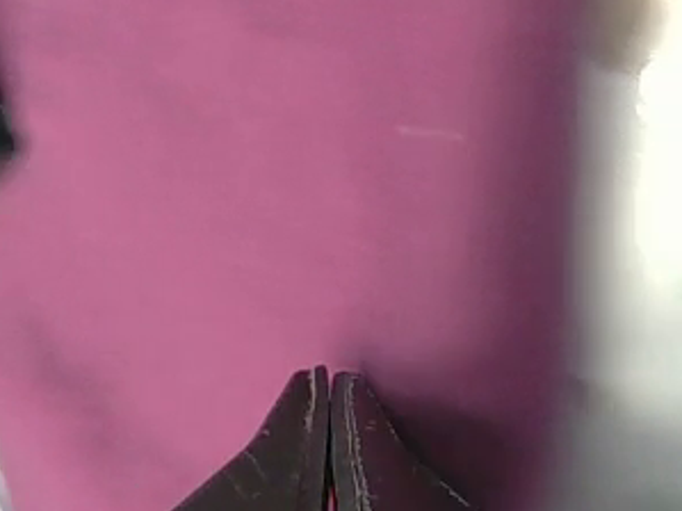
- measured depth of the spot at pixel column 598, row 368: 11.0 cm
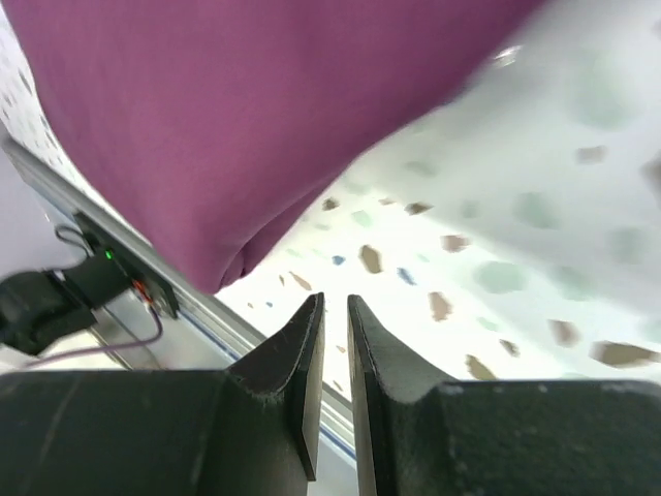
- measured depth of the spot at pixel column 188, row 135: 13.3 cm
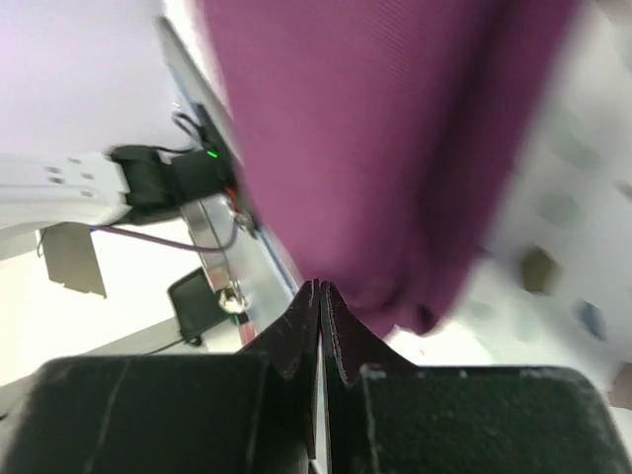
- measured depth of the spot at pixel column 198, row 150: 47.4 cm
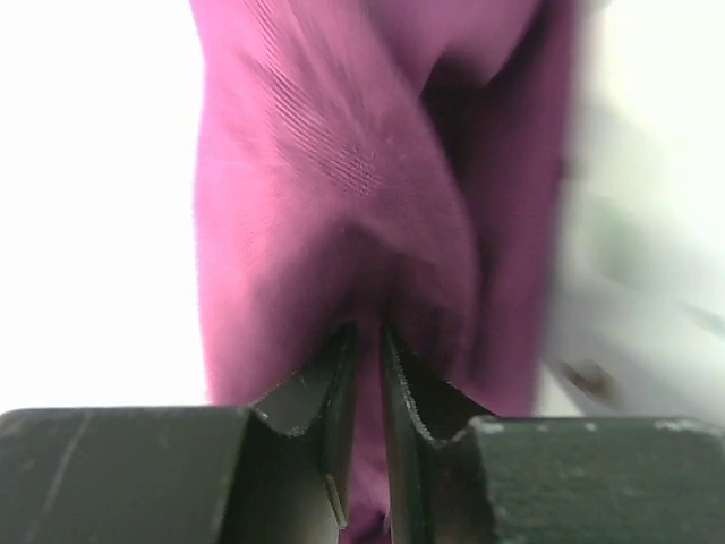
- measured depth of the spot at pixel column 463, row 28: 8.6 cm
